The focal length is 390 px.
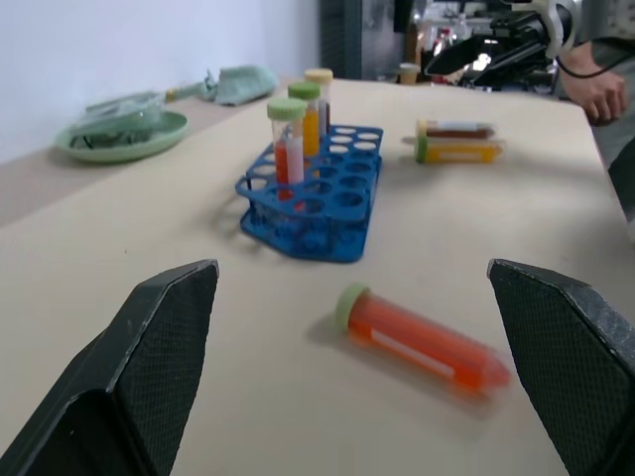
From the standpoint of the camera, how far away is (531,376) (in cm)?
8.4

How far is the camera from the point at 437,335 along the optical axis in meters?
0.236

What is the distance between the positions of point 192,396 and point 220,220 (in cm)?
35.2

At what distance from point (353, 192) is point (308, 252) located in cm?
6.8

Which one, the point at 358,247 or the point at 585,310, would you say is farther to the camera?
the point at 358,247

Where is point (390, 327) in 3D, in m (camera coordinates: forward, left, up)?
(0.245, -0.047, -0.055)

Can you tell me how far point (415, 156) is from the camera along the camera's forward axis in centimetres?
53.9

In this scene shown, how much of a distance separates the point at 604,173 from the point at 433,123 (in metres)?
0.223

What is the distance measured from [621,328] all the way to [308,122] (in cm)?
38.4

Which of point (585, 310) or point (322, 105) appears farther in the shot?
point (322, 105)

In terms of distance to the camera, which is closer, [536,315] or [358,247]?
[536,315]

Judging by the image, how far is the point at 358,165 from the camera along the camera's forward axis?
16.39 inches

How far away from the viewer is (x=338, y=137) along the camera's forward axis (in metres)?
0.506

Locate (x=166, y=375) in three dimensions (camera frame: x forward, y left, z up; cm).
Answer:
(7.1, 2.7, -2.4)

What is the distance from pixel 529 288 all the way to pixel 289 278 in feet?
0.898

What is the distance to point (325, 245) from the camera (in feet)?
1.165

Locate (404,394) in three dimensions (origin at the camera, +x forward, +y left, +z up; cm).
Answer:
(24.2, -5.5, -9.5)

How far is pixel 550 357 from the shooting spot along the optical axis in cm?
7.6

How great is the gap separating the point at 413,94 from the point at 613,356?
882 mm

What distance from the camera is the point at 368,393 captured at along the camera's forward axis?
0.799 feet

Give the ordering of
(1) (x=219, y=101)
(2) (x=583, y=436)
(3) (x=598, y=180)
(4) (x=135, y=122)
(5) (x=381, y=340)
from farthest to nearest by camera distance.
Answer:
1. (1) (x=219, y=101)
2. (4) (x=135, y=122)
3. (3) (x=598, y=180)
4. (5) (x=381, y=340)
5. (2) (x=583, y=436)

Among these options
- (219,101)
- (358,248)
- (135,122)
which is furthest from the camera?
(219,101)

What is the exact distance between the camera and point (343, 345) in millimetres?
275
